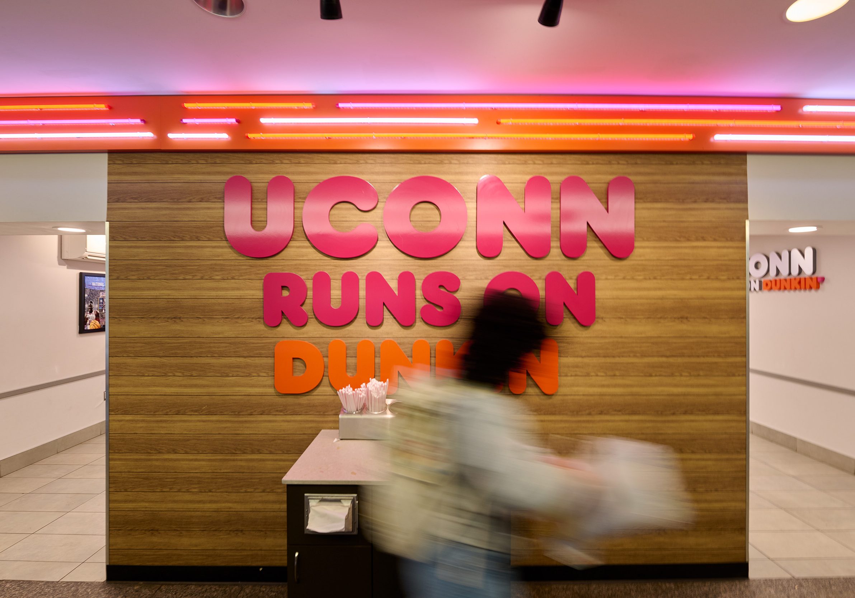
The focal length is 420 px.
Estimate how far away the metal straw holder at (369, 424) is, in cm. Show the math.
Edges: (338, 416), (393, 416)
Actual span ≈ 33.5 cm
Span in the image = 393 − 338 = 55 px
Depth = focal length × actual span / span in the image = 420 × 33.5 / 55 = 255.8 cm
